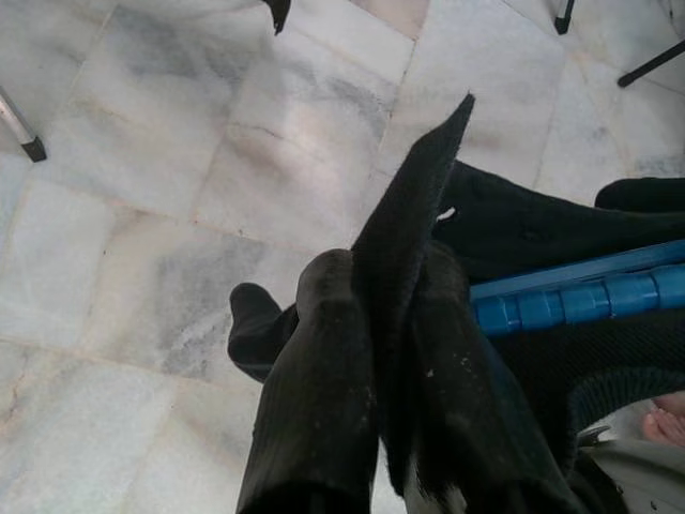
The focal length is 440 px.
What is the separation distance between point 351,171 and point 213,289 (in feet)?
1.086

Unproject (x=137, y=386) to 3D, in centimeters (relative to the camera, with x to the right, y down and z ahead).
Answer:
(-33.6, 21.1, 69.8)

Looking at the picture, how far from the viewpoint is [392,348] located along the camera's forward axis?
0.215 ft

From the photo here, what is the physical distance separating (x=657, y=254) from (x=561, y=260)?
0.081 feet

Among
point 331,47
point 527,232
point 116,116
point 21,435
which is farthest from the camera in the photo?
point 331,47

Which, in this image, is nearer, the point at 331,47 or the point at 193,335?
the point at 193,335

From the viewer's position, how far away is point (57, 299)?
2.309 ft

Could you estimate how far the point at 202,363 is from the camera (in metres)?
0.720

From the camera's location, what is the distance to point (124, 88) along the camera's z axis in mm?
789

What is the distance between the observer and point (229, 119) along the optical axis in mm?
808

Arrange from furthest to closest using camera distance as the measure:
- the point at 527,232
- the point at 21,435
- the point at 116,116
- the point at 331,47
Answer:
the point at 331,47 → the point at 116,116 → the point at 21,435 → the point at 527,232

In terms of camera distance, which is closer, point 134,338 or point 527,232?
point 527,232

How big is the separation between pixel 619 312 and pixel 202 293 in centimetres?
70.3

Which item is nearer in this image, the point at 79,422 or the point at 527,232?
the point at 527,232

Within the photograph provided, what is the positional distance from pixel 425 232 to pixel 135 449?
2.515 feet

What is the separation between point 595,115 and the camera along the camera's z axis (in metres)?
0.940

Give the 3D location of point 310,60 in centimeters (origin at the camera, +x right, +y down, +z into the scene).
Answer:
(-7.0, -38.3, 85.9)

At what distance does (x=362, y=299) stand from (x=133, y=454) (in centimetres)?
76.2

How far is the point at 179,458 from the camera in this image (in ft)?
2.255

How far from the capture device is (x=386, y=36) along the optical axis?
89.8cm

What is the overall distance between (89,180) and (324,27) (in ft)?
1.753

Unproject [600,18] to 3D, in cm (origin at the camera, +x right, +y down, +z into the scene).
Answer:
(58.1, -53.9, 99.1)

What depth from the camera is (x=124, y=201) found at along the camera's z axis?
749mm
